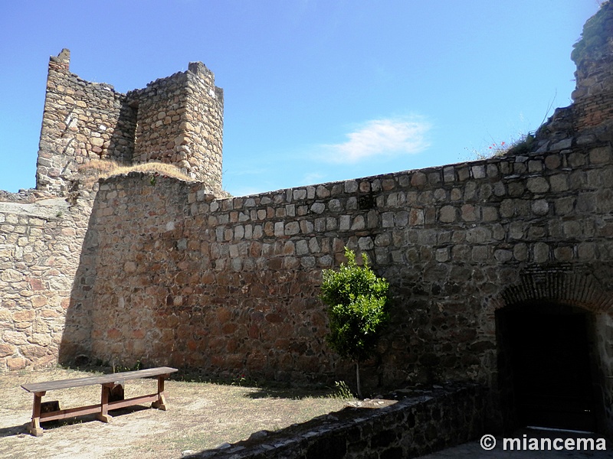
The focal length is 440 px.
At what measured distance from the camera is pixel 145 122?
1257cm

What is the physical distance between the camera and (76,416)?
218 inches

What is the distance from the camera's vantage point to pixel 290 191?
7855mm

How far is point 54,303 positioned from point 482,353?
26.7ft

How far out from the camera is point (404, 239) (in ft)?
22.4

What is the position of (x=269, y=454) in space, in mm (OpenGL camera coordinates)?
(-290, -1758, -3447)

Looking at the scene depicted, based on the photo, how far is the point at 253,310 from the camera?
25.8ft

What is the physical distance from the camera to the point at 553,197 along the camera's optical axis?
5992 mm

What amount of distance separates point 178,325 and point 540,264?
20.9 feet

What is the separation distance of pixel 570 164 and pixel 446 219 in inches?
69.3

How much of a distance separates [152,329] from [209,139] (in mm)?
5956

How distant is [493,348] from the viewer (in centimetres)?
602

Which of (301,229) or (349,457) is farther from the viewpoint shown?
(301,229)

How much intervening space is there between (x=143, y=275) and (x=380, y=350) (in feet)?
16.9

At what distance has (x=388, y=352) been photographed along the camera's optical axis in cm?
669

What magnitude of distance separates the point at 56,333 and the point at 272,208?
523 centimetres

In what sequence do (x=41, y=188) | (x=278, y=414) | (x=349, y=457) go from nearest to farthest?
(x=349, y=457), (x=278, y=414), (x=41, y=188)

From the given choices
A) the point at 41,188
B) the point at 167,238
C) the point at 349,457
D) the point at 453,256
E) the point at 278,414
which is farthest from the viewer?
the point at 41,188

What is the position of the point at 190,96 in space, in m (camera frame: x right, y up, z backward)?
(-3.12, 3.57, -11.88)

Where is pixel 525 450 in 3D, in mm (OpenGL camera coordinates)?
(2611, -2639, -5281)

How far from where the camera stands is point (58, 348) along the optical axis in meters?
9.01

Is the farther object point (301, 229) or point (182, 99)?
point (182, 99)

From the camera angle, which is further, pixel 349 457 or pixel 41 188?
pixel 41 188
